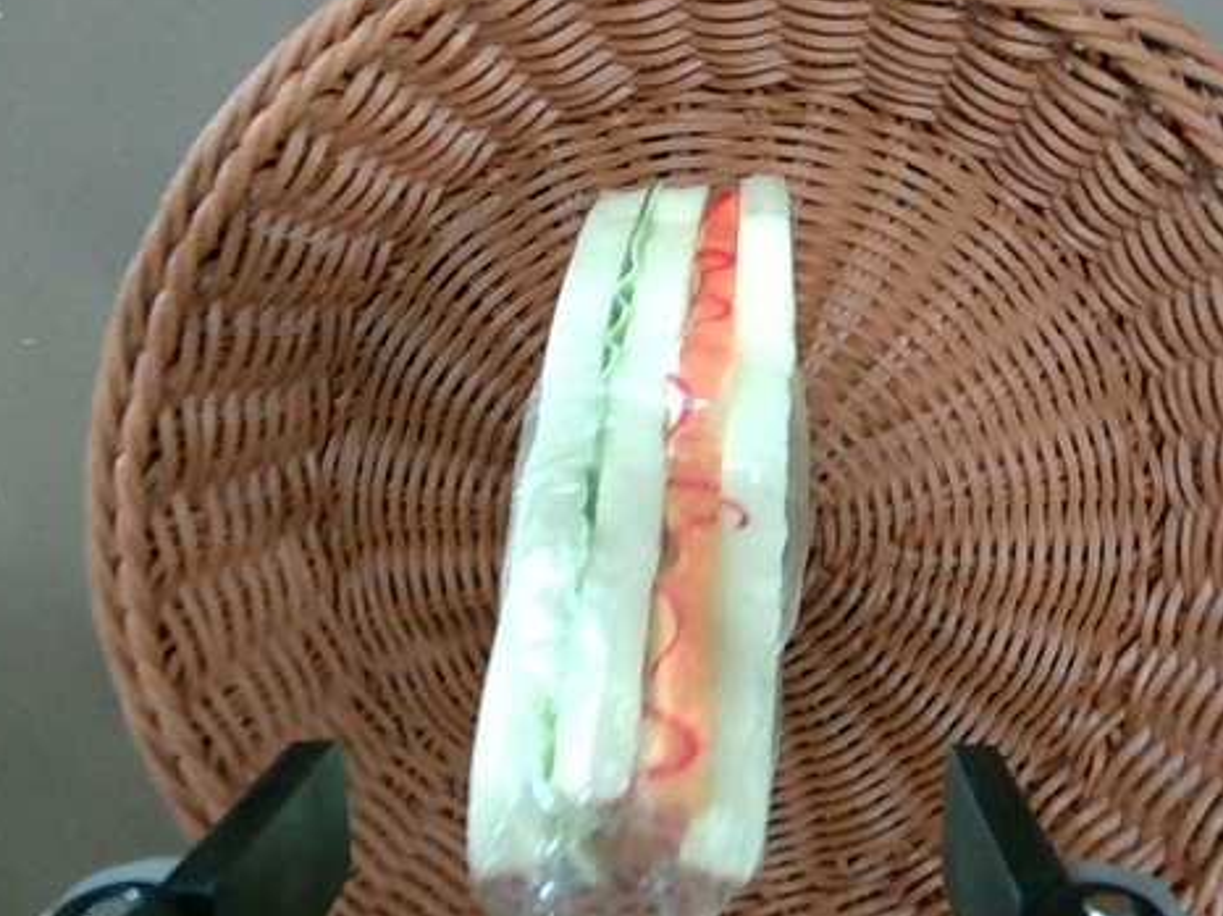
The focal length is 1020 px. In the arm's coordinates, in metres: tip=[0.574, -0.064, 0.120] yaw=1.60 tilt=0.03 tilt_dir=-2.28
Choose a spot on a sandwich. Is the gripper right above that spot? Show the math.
Sandwich: at (646, 581)
Going straight down, the gripper lands at: (653, 759)
Error right in the image ≈ -0.002 m
Error up in the image ≈ 0.024 m
Image right, in the arm's axes = (cos(yaw), sin(yaw)) = (cos(1.60), sin(1.60)) = (-0.029, 1.000)
Image up, in the arm's axes = (-sin(yaw), cos(yaw)) = (-1.000, -0.029)
Move = error right × image right + error up × image up = -0.002 × (-0.029, 1.000) + 0.024 × (-1.000, -0.029) = (-0.024, -0.003) m
Goal = tip + move = (0.574, -0.064) + (-0.024, -0.003) = (0.550, -0.067) m
Length of the move = √((-0.024)² + (-0.003)²) = 0.024 m
Lined up (within 0.02 m)? 0.024 ≥ 0.02, so no
